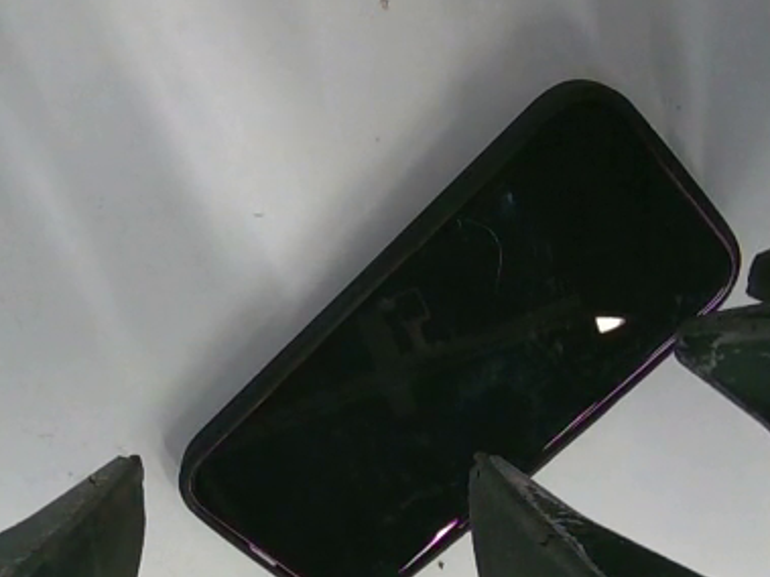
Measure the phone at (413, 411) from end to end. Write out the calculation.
Real size ≈ 15.0 cm
Endpoints: (261, 561), (673, 157)
Size in pixels = √((673 - 261)² + (561 - 157)²) = 577 px
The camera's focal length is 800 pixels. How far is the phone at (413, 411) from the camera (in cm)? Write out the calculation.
Distance = focal length × real size / size in pixels = 800 × 15.0 / 577 = 20.8 cm
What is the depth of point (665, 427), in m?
0.231
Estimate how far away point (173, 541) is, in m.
0.232
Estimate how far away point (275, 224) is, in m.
0.199
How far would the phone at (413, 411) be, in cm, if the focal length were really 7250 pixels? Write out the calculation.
Distance = focal length × real size / size in pixels = 7250 × 15.0 / 577 = 188.5 cm
